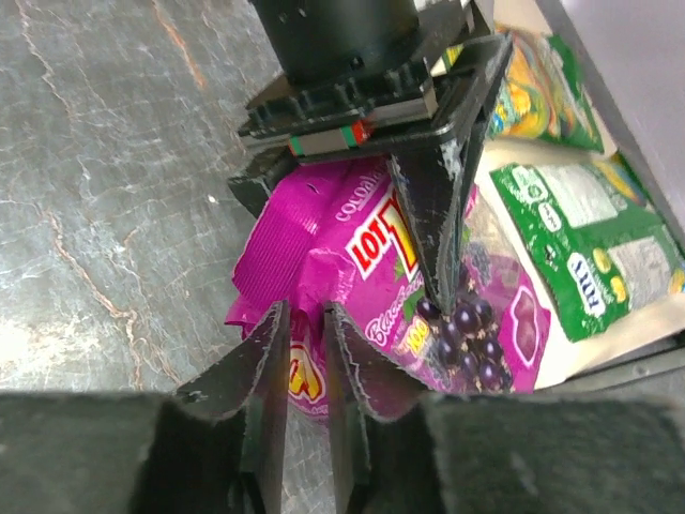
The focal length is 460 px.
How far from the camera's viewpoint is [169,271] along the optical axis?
228 mm

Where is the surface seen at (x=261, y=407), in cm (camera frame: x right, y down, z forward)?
(-1.2, 2.2, 6.8)

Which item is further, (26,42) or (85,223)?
(26,42)

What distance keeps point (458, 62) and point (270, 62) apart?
0.567 ft

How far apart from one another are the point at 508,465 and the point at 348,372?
58 millimetres

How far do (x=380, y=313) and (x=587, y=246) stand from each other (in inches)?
9.40

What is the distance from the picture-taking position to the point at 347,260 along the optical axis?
0.16 metres

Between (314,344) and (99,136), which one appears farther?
(99,136)

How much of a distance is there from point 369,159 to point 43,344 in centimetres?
15.8

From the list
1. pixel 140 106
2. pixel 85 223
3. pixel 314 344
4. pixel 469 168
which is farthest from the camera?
pixel 140 106

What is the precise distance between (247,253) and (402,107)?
0.08 metres

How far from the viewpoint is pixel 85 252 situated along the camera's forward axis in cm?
21.1

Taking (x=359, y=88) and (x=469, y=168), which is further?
(x=469, y=168)

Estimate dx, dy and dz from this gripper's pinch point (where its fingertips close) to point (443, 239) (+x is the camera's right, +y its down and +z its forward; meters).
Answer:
(0.048, -0.024, 0.019)

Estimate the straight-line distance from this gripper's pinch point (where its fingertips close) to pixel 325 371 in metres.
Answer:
0.02

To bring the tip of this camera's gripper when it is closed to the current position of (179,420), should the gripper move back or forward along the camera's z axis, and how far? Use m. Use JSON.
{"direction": "back", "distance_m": 0.113}

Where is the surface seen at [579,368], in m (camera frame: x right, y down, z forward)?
(0.153, 0.073, 0.309)

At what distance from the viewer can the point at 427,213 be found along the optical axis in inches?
6.39

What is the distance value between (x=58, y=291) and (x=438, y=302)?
6.53 inches

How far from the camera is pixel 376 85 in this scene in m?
0.15

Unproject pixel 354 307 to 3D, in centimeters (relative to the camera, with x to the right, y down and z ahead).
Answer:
(0.4, 1.8, 16.0)

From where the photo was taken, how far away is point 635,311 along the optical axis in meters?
0.36

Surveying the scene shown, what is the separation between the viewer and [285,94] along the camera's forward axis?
0.558 ft

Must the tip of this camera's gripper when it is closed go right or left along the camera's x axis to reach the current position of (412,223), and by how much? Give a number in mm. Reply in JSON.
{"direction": "right", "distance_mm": 37}

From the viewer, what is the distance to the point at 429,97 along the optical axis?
0.14 metres

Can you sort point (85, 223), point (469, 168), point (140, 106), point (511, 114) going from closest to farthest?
point (469, 168) < point (85, 223) < point (140, 106) < point (511, 114)

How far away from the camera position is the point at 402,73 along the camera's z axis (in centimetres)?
14.5
